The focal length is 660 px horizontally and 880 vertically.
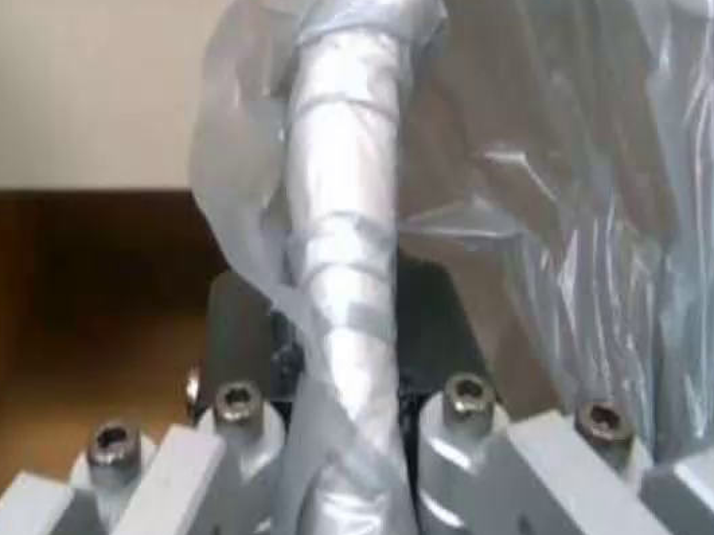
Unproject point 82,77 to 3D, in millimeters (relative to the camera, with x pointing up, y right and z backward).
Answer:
(80, -154, -350)

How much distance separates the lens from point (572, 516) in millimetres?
78

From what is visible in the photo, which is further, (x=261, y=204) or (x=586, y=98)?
(x=586, y=98)

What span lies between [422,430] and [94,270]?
0.672m

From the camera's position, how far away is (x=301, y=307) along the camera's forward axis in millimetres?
110

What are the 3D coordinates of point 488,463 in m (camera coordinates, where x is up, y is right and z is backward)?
(-0.020, 0.017, -0.093)

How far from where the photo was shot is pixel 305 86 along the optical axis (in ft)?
0.385

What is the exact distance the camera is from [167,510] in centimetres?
7.6

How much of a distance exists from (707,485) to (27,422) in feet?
1.873

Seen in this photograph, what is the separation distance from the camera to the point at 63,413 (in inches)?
21.97

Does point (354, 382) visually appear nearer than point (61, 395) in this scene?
Yes

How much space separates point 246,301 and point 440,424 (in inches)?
1.62

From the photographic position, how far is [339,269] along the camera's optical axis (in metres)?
0.107

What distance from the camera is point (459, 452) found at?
0.097 metres

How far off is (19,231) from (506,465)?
60.4cm

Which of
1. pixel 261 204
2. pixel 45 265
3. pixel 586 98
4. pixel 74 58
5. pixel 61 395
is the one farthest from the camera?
pixel 45 265

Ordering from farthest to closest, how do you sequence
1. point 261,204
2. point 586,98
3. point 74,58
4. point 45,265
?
1. point 45,265
2. point 74,58
3. point 586,98
4. point 261,204

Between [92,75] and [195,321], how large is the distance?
13.14 inches

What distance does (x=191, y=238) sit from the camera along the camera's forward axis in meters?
0.748

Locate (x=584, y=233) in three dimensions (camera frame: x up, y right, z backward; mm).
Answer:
(6, 53, -165)

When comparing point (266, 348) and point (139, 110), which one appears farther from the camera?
point (139, 110)

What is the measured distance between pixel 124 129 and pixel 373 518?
313 mm

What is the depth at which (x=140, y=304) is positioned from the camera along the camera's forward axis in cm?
67.1
